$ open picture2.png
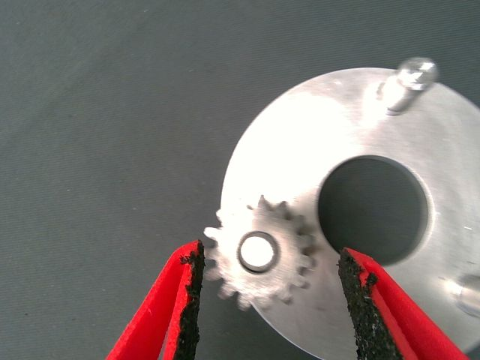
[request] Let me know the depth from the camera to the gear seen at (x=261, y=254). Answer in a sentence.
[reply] The distance from the camera to the gear seen at (x=261, y=254) is 96mm.
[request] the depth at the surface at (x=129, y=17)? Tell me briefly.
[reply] The surface at (x=129, y=17) appears at a camera distance of 156mm.
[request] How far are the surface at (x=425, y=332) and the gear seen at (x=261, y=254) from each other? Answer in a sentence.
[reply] The vector from the surface at (x=425, y=332) to the gear seen at (x=261, y=254) has a length of 49mm.
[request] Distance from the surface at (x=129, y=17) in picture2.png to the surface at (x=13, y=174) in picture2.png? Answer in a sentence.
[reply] Between the surface at (x=13, y=174) in picture2.png and the surface at (x=129, y=17) in picture2.png, the distance is 103mm.
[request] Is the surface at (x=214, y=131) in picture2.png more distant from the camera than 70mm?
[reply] yes
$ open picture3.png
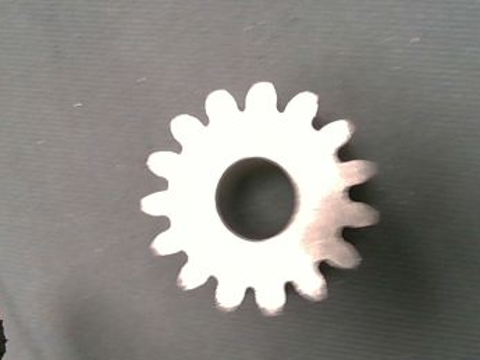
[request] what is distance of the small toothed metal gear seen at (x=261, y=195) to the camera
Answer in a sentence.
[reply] In camera coordinates, the small toothed metal gear seen at (x=261, y=195) has a depth of 118mm.
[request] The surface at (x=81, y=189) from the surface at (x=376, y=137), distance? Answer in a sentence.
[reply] The straight-line distance between the surface at (x=81, y=189) and the surface at (x=376, y=137) is 68mm.
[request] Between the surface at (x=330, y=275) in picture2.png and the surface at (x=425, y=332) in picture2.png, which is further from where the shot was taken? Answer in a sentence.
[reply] Seen from the camera, of the surface at (x=425, y=332) in picture2.png and the surface at (x=330, y=275) in picture2.png the further one is the surface at (x=330, y=275) in picture2.png.
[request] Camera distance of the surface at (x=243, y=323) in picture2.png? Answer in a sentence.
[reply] Seen from the camera, the surface at (x=243, y=323) in picture2.png lies at a depth of 131mm.
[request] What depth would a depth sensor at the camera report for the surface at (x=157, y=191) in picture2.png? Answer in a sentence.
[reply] Along the camera's viewing axis, the surface at (x=157, y=191) in picture2.png is 143mm out.
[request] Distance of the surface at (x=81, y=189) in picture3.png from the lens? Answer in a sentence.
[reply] The surface at (x=81, y=189) in picture3.png is at a depth of 126mm.
